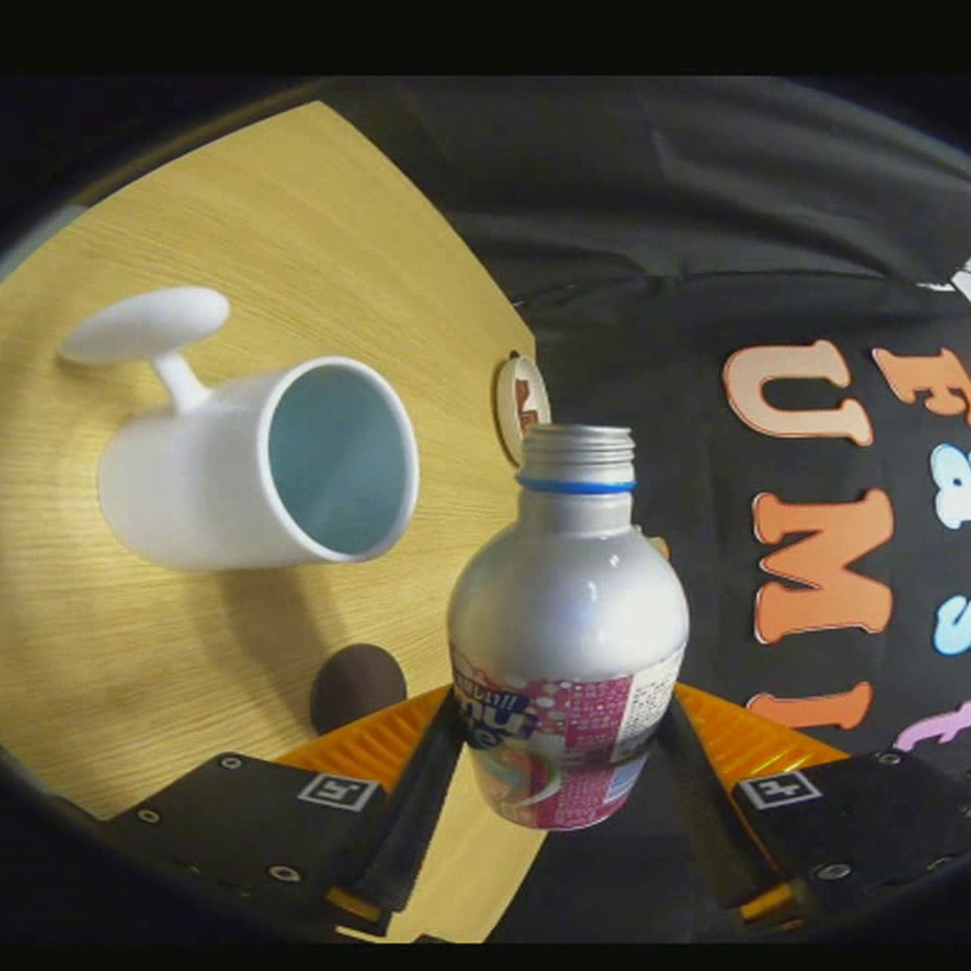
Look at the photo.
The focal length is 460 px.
- Teleop here, how wide is the bottle located at (570, 600) so I can set the jaws?
- 0.055 m.
- What's the distance to the white cup located at (261, 472) from the camera position?
- 0.093 m.
- How distant is the white cup located at (261, 472) from the bottle located at (570, 600)?
- 0.078 m.
